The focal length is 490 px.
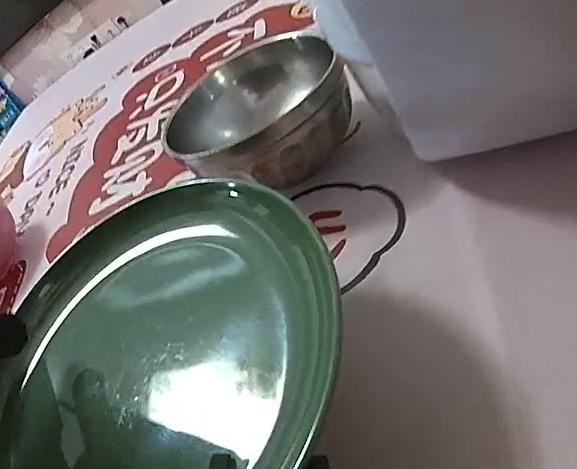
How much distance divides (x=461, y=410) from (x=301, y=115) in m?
0.146

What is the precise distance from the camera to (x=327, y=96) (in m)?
0.227

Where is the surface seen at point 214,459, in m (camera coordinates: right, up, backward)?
(-0.018, -0.054, -0.105)

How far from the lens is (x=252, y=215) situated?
0.173 m

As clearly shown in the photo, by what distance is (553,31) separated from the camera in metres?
0.150

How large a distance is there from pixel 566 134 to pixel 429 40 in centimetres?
9.8

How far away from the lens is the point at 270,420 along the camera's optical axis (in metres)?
0.122

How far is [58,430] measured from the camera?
0.523ft

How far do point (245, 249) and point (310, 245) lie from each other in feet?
0.098

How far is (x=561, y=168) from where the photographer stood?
0.647 ft

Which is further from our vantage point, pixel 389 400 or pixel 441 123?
pixel 441 123

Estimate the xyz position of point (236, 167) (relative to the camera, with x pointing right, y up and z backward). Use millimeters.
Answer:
(-25, 34, -236)

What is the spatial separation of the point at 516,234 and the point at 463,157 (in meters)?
0.056

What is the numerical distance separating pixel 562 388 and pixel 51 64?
260.7cm

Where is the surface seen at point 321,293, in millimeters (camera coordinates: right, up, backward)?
(9, -17, -134)

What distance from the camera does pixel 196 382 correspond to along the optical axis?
0.145m

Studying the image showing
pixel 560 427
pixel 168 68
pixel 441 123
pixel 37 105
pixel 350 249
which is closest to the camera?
pixel 560 427

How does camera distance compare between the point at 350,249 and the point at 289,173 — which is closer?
the point at 350,249

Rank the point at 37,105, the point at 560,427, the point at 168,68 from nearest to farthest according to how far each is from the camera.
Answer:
1. the point at 560,427
2. the point at 168,68
3. the point at 37,105

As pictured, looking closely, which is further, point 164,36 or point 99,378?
point 164,36

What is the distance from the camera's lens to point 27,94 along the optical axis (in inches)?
90.03

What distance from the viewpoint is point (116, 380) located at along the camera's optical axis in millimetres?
164

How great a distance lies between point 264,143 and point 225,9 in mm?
471
